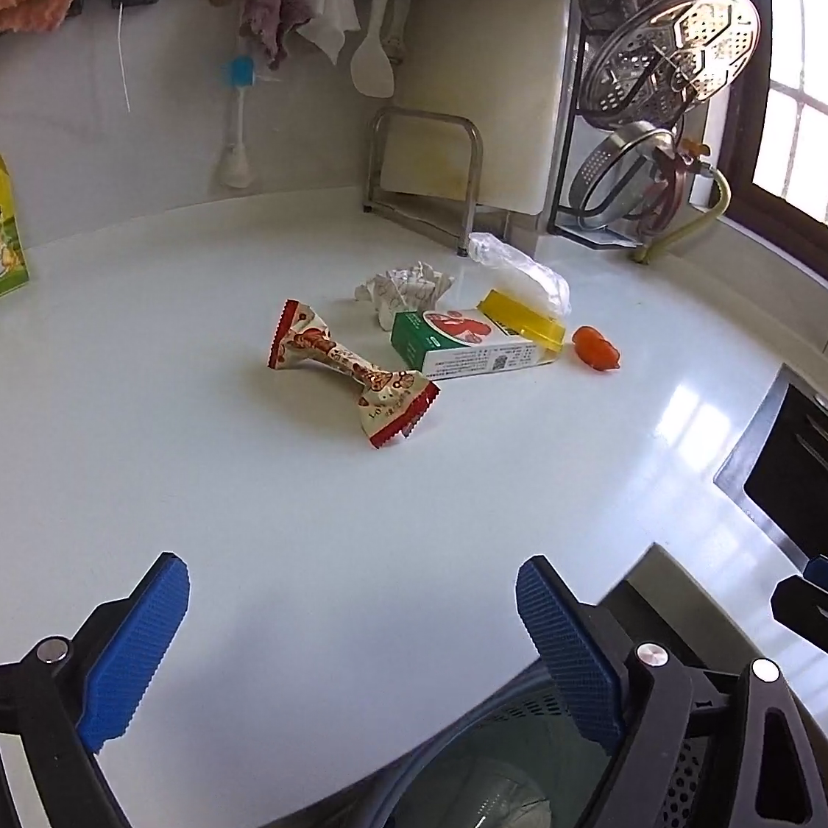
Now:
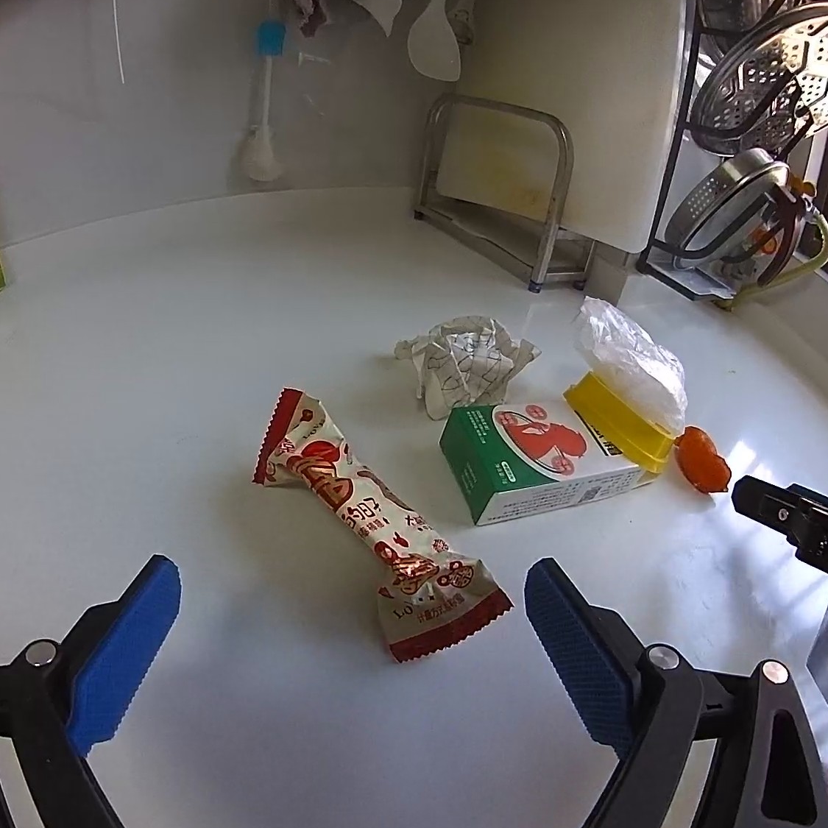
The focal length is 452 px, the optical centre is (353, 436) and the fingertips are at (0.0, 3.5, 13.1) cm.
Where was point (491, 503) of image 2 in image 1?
[426, 361]
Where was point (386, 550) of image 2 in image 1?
[359, 368]
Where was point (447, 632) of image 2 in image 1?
[404, 419]
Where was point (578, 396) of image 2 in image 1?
[485, 305]
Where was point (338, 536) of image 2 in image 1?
[328, 389]
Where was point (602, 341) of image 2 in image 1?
[484, 252]
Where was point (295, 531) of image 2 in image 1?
[301, 390]
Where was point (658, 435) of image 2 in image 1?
[547, 321]
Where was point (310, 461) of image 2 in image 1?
[308, 334]
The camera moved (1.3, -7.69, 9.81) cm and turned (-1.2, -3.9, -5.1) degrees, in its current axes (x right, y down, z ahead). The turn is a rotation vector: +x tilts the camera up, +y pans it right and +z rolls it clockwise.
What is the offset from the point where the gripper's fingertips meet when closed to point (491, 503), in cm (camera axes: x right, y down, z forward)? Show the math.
In image 1: (426, 361)
Lens distortion: small
With the camera's turn undone = (426, 361) rotated by (1.2, 3.9, 5.1) degrees = (465, 358)
Parallax in y = 358 - 503 = -145 px
Pixels from centre = 358 - 436 = -78 px
Depth = (focal length · move down - pixels from centre · move ahead) / parallax = (452 · (-7.69) - (-78) · 9.81) / (-145) = (-3475.88 - (-765.18)) / (-145) = -2710.7 / (-145) = 18.7 cm
Right of the camera ≈ 6.0 cm
Down from the camera ≈ 2.9 cm
From the fingertips = (right, down, depth) - fingertips = (6.0, 2.9, 18.7) - (0.0, 3.5, 13.1) = (6.0, -0.6, 5.6) cm
Would the fingertips close on that exact spot? no
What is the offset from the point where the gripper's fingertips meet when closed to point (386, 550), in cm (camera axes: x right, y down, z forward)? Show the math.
In image 1: (359, 368)
Lens distortion: small
With the camera's turn undone = (359, 368) rotated by (1.2, 3.9, 5.1) degrees = (396, 360)
Parallax in y = 360 - 550 = -190 px
Pixels from centre = 360 - 436 = -76 px
Depth = (focal length · move down - pixels from centre · move ahead) / parallax = (452 · (-7.69) - (-76) · 9.81) / (-190) = (-3475.88 - (-745.56)) / (-190) = -2730.32 / (-190) = 14.4 cm
Right of the camera = (x - centre x) · depth / focal length = (386 - 353) · 14.4 / 452 = 1.1 cm
Down from the camera = (y - centre y) · depth / focal length = (550 - 436) · 14.4 / 452 = 3.6 cm
From the fingertips = (right, down, depth) - fingertips = (1.1, 3.6, 14.4) - (0.0, 3.5, 13.1) = (1.1, 0.1, 1.3) cm
Would the fingertips close on that exact spot? maybe
